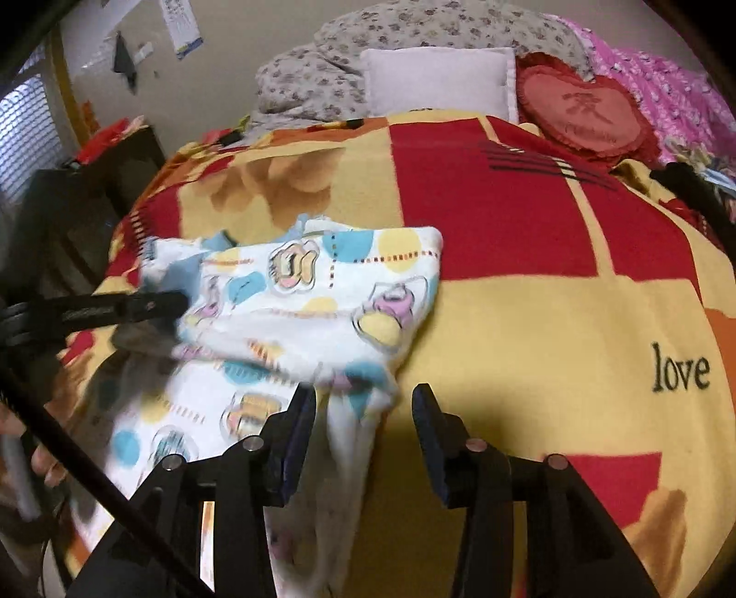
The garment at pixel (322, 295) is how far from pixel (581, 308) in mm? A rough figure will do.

147 mm.

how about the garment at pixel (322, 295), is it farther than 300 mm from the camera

No.

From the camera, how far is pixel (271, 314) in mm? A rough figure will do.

151 mm.

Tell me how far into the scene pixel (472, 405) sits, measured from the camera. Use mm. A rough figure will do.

125 mm.

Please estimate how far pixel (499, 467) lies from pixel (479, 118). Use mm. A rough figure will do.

395 mm.

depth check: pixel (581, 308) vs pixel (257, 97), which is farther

Pixel (257, 97).

